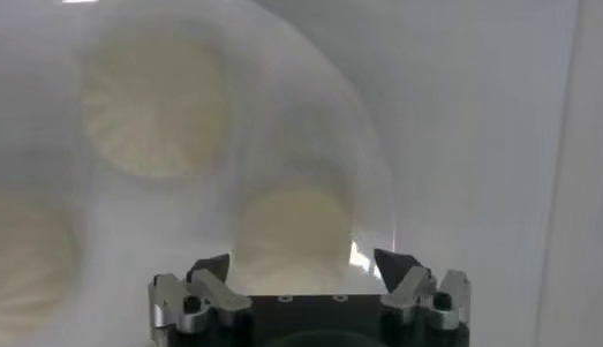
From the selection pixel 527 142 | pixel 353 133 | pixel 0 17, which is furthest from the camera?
pixel 527 142

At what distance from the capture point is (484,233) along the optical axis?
32.6cm

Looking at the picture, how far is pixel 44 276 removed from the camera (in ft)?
0.657

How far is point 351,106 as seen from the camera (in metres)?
0.249

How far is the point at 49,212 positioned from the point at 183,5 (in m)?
0.134

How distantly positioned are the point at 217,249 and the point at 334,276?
8.5 centimetres

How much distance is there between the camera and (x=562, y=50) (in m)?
0.342

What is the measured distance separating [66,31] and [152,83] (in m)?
0.048

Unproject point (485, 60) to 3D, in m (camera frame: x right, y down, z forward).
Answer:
(0.149, -0.091, 0.311)

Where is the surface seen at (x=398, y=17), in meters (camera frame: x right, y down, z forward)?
(0.070, -0.113, 0.277)

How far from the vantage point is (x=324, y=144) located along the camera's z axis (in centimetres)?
25.2

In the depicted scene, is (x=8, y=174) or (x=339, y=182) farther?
(x=339, y=182)

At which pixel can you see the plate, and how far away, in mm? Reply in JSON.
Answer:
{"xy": [53, 115], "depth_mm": 194}

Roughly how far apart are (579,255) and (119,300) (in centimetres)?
38.6

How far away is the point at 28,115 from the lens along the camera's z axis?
0.189 metres

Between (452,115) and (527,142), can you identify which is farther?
(527,142)

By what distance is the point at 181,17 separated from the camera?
0.673ft

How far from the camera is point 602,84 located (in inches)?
13.65
